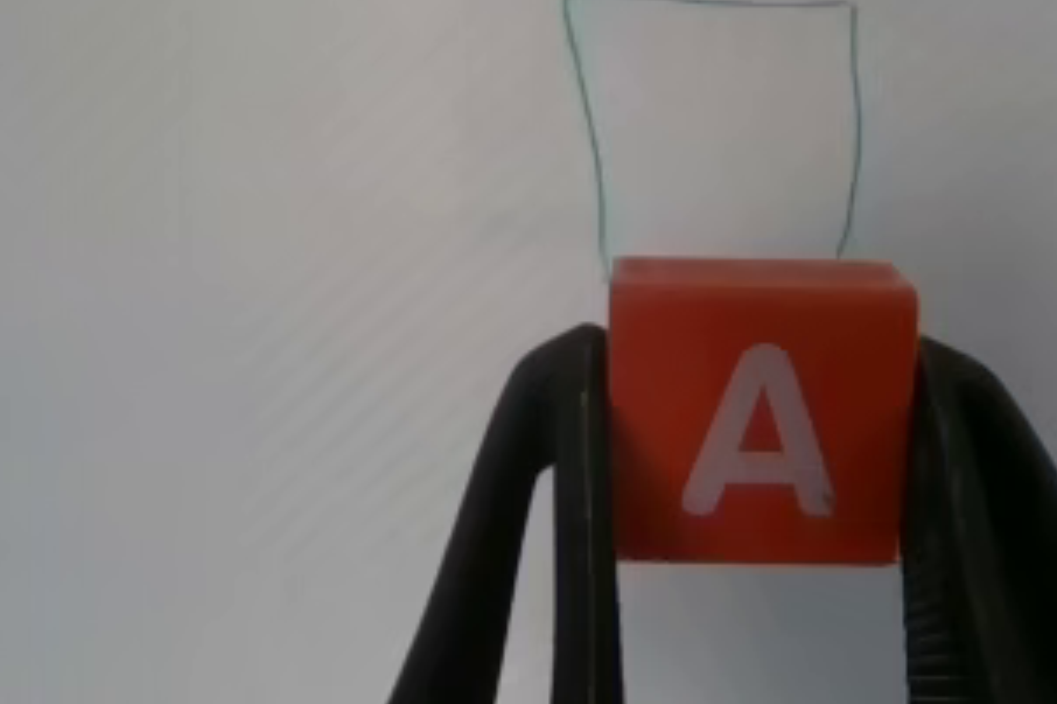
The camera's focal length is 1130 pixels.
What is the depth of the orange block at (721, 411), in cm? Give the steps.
Physical size ≈ 2.8 cm
Edge pixels: (614, 411), (908, 411)
Size in pixels = 908 − 614 = 294 px
Depth = focal length × physical size ÷ size in pixels = 1130 × 2.8 ÷ 294 = 10.8 cm
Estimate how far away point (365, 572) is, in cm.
21.1
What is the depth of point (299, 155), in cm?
19.3
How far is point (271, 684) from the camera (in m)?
0.22
